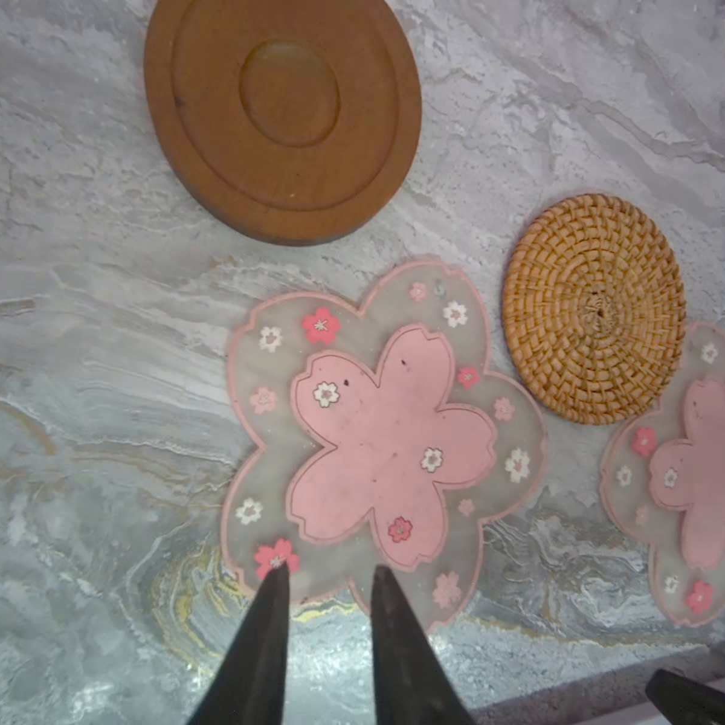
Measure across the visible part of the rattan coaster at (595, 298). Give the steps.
True size ≈ 10.6 cm
Edge pixels: (594, 195), (594, 423)
Size in the image = 423 − 195 = 228 px
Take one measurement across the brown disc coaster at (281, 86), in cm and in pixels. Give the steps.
True size ≈ 10.6 cm
Edge pixels: (153, 122), (420, 122)
Size in the image = 420 − 153 = 267 px
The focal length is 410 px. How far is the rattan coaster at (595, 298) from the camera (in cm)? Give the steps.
Depth = focal length × true size ÷ size in the image = 410 × 10.6 ÷ 228 = 19.1 cm
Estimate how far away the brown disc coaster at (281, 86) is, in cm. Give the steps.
Depth = focal length × true size ÷ size in the image = 410 × 10.6 ÷ 267 = 16.3 cm
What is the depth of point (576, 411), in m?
0.20
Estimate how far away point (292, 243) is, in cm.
16.6
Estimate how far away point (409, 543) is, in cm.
18.2
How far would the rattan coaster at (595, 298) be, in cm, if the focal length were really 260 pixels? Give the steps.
Depth = focal length × true size ÷ size in the image = 260 × 10.6 ÷ 228 = 12.1 cm
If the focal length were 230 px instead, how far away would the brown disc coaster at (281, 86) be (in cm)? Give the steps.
Depth = focal length × true size ÷ size in the image = 230 × 10.6 ÷ 267 = 9.1 cm
